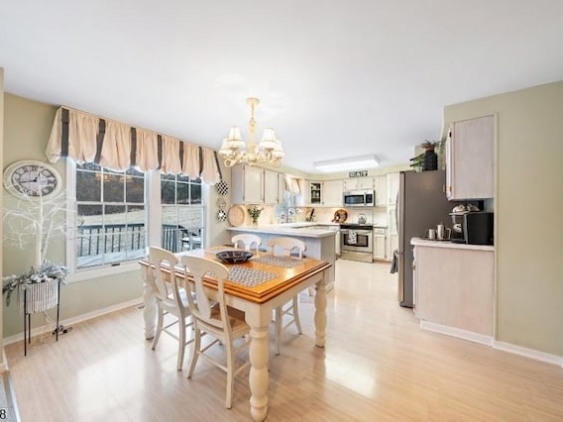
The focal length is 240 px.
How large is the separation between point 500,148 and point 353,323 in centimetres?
230

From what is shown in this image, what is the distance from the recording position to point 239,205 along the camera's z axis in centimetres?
473

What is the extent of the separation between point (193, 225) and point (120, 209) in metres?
1.19

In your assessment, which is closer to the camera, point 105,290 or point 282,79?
point 282,79

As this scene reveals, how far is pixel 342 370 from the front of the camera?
1.96 meters

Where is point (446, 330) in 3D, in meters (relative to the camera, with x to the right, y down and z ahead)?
(1.72, 1.26, 2.60)

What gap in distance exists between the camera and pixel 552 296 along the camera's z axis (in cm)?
217

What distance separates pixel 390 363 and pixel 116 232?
11.3ft

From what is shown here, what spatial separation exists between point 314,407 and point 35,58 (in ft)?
10.6

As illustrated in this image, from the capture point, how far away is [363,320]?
2862 millimetres

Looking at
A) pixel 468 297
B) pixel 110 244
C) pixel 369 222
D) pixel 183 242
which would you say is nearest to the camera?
pixel 468 297

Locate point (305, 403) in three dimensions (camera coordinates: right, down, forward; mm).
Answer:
(157, 1299, 1617)

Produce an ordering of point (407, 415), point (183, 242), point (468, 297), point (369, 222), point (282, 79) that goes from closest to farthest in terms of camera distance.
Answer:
point (407, 415) < point (282, 79) < point (468, 297) < point (183, 242) < point (369, 222)

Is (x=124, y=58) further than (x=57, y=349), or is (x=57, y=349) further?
(x=57, y=349)

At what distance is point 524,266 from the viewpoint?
2260 millimetres

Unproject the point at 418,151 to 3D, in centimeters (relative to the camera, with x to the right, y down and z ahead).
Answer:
(237, -104, 427)

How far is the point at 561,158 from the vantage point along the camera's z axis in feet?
6.99

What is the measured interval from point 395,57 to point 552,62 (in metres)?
1.21

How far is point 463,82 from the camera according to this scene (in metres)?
2.16

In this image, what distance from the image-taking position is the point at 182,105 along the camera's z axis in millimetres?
2510

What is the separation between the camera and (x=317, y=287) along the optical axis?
7.50 ft

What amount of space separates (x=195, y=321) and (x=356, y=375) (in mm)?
1330

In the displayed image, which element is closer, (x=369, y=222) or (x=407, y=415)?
(x=407, y=415)
